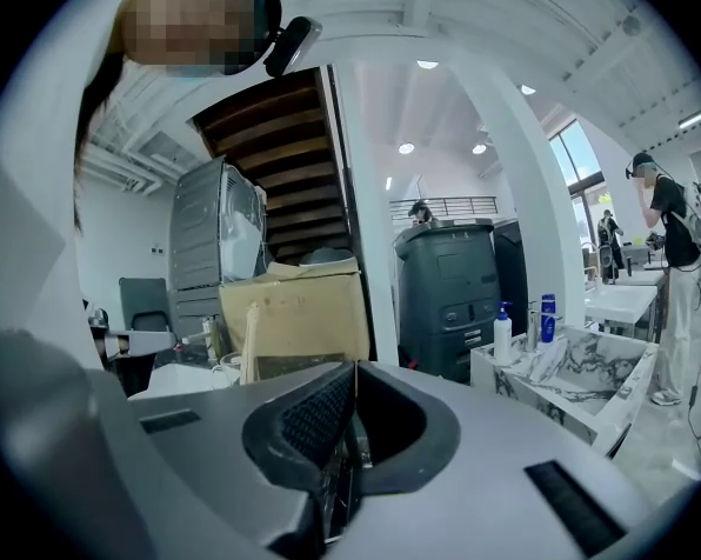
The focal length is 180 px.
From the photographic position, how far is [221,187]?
89.8 centimetres

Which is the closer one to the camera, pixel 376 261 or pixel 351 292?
pixel 351 292

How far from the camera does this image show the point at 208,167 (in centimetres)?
88.0

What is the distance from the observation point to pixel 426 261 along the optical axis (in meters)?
0.854

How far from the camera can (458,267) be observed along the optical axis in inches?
32.07

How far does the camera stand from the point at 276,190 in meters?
1.870

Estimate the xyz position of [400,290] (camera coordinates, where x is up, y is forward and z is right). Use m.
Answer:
(-0.062, 1.059, 0.305)

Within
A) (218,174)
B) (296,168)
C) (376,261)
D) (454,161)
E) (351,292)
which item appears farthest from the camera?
(454,161)

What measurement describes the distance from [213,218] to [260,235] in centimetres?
40.0

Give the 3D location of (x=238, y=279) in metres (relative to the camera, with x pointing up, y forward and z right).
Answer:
(0.000, 0.995, -0.692)

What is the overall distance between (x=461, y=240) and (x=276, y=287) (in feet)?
2.906

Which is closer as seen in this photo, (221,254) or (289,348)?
(289,348)

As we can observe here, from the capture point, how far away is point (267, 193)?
1.894 m

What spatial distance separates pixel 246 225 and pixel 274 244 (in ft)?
4.964

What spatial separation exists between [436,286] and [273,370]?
78.1 cm

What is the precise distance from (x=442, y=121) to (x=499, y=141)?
12.137 feet

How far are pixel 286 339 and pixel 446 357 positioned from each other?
2.535 ft

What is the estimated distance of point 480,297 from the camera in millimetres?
799

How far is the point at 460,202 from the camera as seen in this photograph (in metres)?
4.025

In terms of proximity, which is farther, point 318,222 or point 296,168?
point 318,222

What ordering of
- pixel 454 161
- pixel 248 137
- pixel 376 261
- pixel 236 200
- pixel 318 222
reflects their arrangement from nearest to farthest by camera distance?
1. pixel 376 261
2. pixel 236 200
3. pixel 248 137
4. pixel 318 222
5. pixel 454 161

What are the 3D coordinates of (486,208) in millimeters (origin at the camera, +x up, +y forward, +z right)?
(1934, 3924, 3725)

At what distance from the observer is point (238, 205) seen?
1047 millimetres
